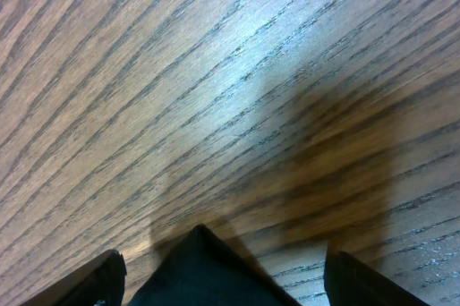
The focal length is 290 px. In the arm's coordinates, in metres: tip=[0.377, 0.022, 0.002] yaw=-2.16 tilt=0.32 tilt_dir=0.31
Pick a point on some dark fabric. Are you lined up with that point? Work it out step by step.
Dark fabric: at (204, 286)
Where the gripper would land: (233, 247)
Gap right in the picture ≈ -0.011 m
Gap up in the picture ≈ -0.017 m
Picture right, in the arm's axes = (cos(yaw), sin(yaw)) = (cos(-2.16), sin(-2.16)) = (-0.556, -0.831)
Picture up, in the arm's axes = (-sin(yaw), cos(yaw)) = (0.831, -0.556)
Move = gap right × picture right + gap up × picture up = -0.011 × (-0.556, -0.831) + (-0.017) × (0.831, -0.556) = (-0.008, 0.019) m
Target = tip + move = (0.377, 0.022) + (-0.008, 0.019) = (0.369, 0.041) m
Length of the move = √((-0.008)² + 0.019²) = 0.021 m
Lined up (within 0.02 m)? 0.021 ≥ 0.02, so no
